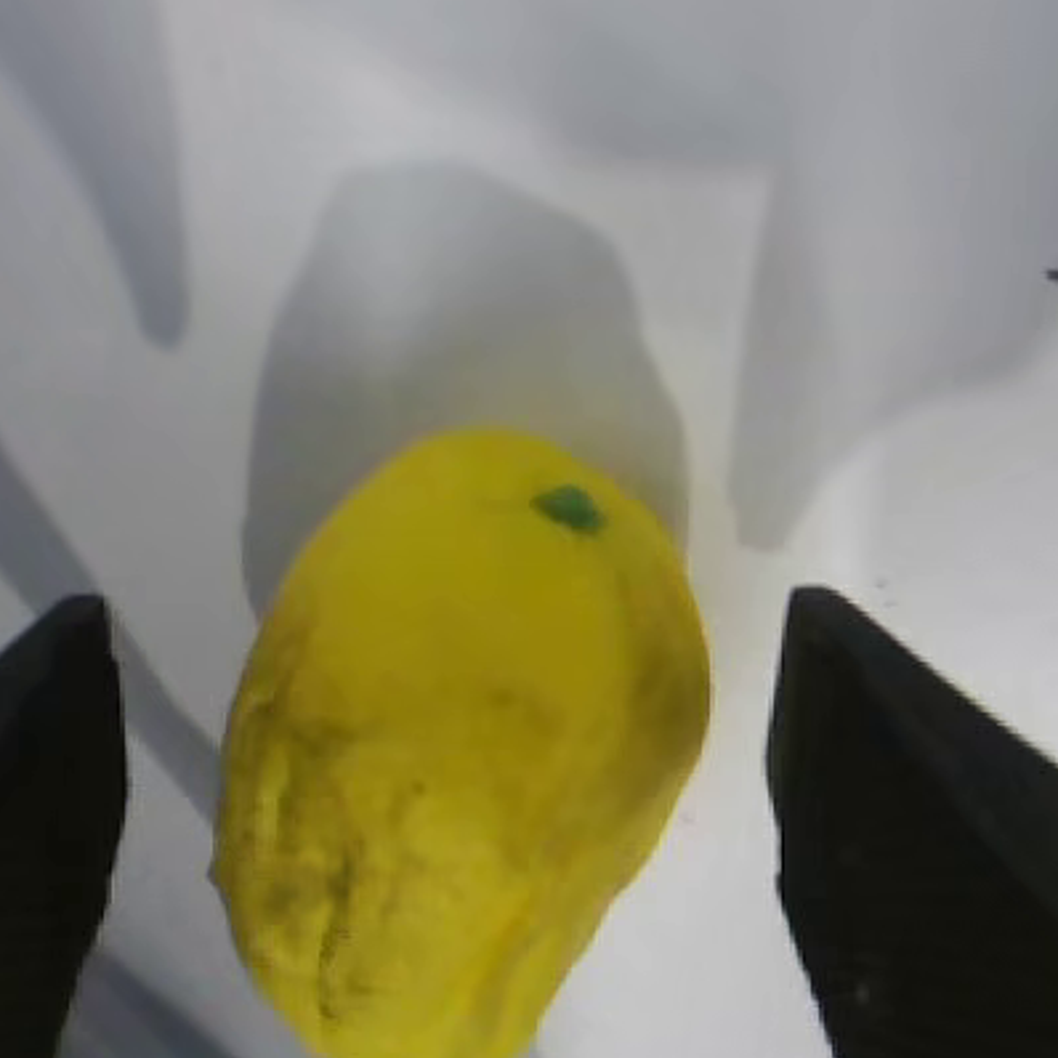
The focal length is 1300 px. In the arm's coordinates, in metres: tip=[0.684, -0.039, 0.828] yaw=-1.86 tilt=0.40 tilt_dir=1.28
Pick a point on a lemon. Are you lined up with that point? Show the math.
Lemon: pixel (461, 753)
Where the gripper would land: (436, 681)
Error right in the picture ≈ 0.004 m
Error up in the picture ≈ -0.004 m
Picture right, in the arm's axes = (cos(yaw), sin(yaw)) = (cos(-1.86), sin(-1.86)) = (-0.285, -0.958)
Picture up, in the arm's axes = (-sin(yaw), cos(yaw)) = (0.958, -0.285)
Move = error right × picture right + error up × picture up = 0.004 × (-0.285, -0.958) + (-0.004) × (0.958, -0.285) = (-0.005, -0.003) m
Target = tip + move = (0.684, -0.039) + (-0.005, -0.003) = (0.679, -0.042) m
Distance to move = √((-0.005)² + (-0.003)²) = 0.006 m
Lined up (within 0.02 m)? 0.006 < 0.02, so yes
